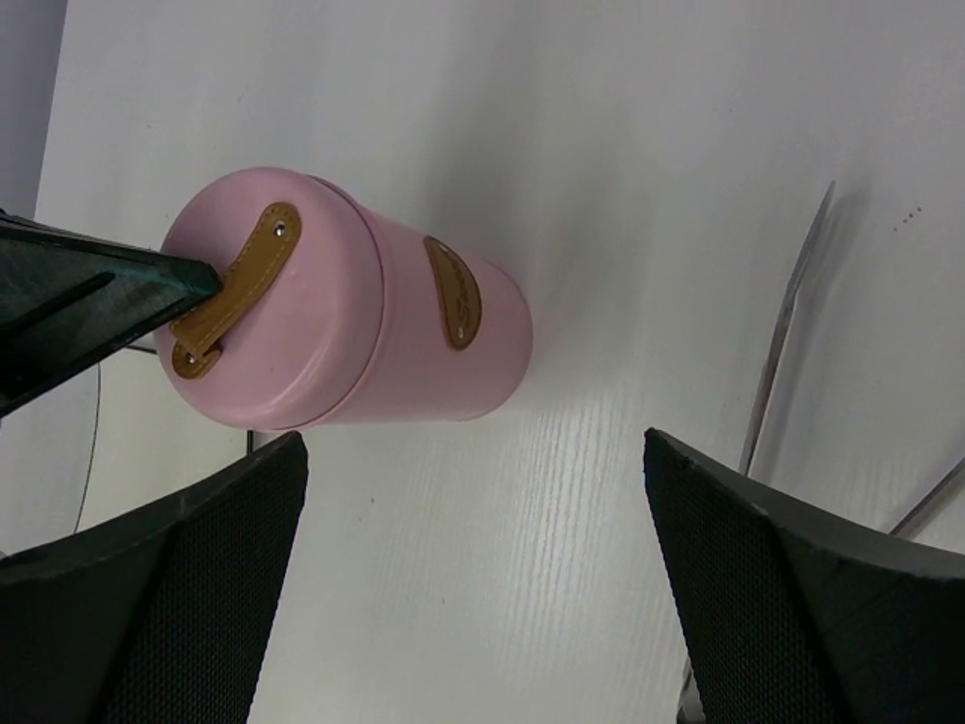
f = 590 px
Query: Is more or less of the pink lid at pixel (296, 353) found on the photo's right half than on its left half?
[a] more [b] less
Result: [b]
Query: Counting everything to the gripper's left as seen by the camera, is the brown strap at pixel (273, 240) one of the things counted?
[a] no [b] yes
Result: [b]
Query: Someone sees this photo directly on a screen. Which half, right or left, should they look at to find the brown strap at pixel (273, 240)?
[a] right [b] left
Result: [b]
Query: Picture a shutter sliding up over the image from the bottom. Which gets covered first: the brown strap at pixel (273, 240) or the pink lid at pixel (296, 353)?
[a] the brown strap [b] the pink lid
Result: [b]
